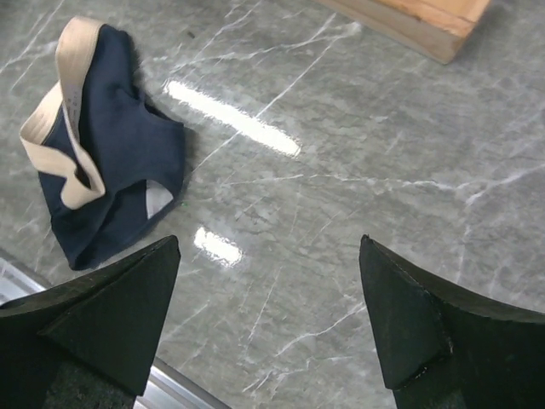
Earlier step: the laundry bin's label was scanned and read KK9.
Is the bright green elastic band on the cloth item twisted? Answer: The elastic band is twisted, but it is beige, not bright green.
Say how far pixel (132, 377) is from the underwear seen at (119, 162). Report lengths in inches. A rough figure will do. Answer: 13 inches
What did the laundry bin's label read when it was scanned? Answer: The laundry bin's label read KK9.
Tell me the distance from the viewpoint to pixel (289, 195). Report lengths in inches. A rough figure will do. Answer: 14 inches
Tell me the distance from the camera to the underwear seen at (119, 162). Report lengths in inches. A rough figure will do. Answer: 15 inches
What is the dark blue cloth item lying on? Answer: A grey marbled surface
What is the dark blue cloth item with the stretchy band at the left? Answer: Underwear
